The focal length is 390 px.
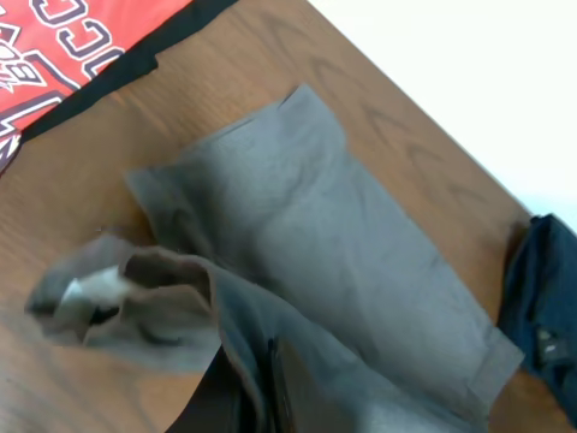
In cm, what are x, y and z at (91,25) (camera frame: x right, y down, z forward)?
(-19.5, -18.9, 37.0)

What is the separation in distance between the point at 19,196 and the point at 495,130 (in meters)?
0.684

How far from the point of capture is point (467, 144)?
0.713 meters

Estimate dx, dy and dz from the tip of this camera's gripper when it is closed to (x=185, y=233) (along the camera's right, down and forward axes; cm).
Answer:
(-9.2, -1.7, 28.0)

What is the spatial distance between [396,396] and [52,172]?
43.7 cm

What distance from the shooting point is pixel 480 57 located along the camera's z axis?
0.578 meters

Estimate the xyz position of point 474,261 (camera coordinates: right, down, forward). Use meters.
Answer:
(0.290, 0.071, 0.638)

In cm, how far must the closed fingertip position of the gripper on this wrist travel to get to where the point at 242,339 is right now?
1.1

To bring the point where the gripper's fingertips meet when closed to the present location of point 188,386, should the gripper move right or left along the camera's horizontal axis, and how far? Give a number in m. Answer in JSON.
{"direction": "left", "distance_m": 0.083}

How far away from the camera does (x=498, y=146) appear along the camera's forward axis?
0.694 metres

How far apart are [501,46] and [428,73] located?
10.3 cm

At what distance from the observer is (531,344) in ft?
1.999

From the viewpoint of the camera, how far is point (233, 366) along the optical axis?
7.4 cm

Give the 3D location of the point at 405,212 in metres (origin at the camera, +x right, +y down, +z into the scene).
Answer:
(0.167, -0.006, 0.578)

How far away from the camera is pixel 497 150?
701 mm

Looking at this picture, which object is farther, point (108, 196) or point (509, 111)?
point (509, 111)

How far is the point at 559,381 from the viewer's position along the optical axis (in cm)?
63.4

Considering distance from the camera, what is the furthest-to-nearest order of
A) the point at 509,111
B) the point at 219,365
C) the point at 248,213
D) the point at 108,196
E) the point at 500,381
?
the point at 509,111
the point at 500,381
the point at 248,213
the point at 108,196
the point at 219,365

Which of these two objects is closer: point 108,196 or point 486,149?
point 108,196

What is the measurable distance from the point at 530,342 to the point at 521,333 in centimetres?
2.2

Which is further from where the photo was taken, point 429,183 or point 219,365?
point 429,183

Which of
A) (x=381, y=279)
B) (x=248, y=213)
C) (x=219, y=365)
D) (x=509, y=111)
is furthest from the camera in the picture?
(x=509, y=111)

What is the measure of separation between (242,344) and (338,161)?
458mm

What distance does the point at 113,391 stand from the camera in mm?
314

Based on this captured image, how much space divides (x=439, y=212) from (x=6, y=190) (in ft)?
1.856

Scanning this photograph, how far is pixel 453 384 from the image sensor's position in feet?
1.749

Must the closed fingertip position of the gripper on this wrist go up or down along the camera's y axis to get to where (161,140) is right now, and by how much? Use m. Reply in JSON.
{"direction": "up", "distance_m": 0.114}
